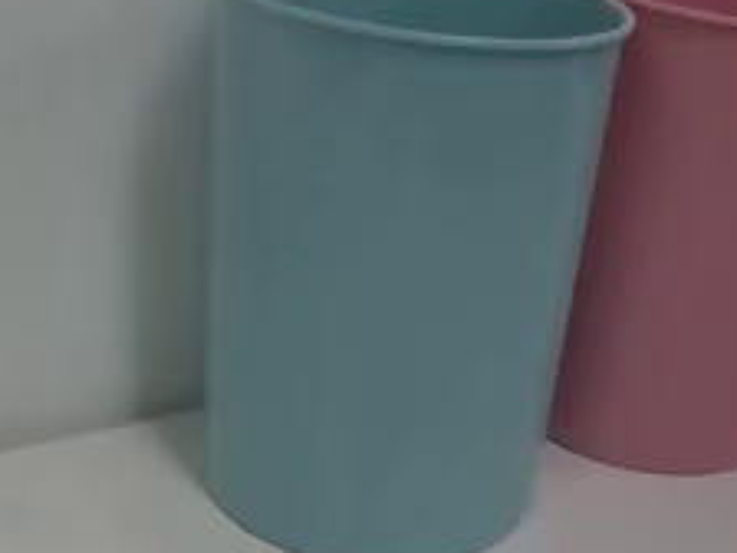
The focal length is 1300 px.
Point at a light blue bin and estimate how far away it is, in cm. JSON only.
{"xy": [403, 202], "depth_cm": 45.5}
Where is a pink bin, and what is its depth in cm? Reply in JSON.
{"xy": [732, 143], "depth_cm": 55.3}
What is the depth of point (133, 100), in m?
0.535
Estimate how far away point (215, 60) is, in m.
0.504
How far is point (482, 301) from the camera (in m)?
0.483
